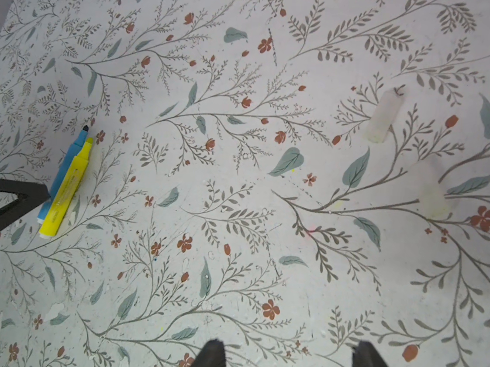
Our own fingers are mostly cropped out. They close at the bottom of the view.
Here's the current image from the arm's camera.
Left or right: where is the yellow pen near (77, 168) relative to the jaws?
left

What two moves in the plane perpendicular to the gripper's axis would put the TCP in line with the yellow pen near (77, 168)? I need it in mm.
left by 252; down by 49

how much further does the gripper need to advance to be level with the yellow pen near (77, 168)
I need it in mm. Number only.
270

